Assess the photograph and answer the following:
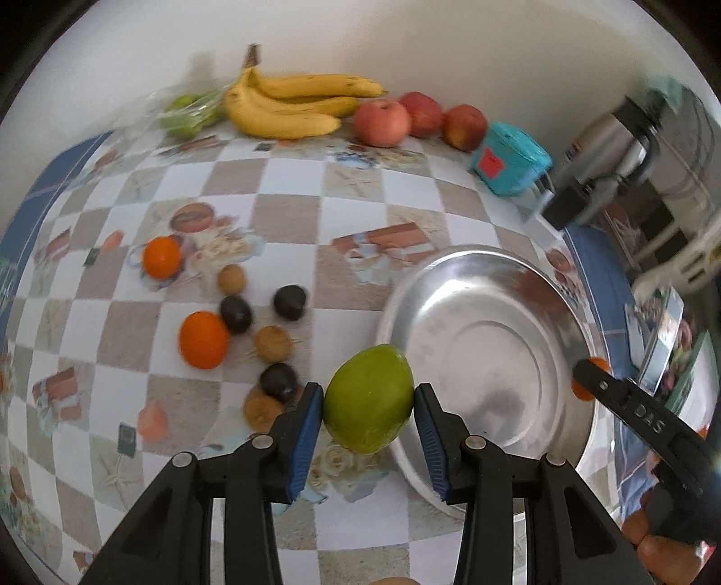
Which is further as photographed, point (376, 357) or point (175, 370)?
point (175, 370)

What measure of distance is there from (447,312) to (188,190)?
11.67 inches

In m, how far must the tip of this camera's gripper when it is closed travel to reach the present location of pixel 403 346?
0.08

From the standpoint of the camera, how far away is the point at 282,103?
284mm

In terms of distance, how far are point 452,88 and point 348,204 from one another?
0.33 metres

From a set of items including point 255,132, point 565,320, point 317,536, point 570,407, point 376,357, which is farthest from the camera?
point 255,132

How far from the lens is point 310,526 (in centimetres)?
14.8

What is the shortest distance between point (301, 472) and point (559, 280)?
13.99 inches

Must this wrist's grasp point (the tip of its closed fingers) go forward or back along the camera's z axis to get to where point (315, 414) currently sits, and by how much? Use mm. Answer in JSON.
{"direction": "back", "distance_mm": 26}

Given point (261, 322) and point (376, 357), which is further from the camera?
point (261, 322)

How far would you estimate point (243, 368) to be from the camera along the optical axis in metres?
0.18

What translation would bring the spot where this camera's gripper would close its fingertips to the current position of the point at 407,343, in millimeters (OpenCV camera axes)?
(32, -14, 80)

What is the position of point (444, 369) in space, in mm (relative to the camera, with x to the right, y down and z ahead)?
(64, 42, 213)

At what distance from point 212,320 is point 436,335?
0.17 m

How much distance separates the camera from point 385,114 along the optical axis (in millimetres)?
272

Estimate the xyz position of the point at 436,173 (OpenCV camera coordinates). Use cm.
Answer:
(9.1, -18.5, 31.3)

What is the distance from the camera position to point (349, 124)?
1.100 ft

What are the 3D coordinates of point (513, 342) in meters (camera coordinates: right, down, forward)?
(0.141, 0.024, 0.236)

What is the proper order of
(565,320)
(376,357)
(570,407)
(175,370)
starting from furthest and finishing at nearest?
(565,320) > (570,407) > (175,370) > (376,357)

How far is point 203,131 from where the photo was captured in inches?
11.15

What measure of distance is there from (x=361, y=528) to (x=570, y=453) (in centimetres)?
19.4

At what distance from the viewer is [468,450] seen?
0.07m

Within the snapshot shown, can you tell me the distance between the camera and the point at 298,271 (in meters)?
0.22

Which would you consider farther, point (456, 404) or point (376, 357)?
point (456, 404)

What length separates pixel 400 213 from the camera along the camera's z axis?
269 millimetres

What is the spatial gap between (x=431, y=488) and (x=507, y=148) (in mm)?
368

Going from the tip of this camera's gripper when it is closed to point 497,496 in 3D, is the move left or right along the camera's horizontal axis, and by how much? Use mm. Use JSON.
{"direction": "right", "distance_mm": 34}
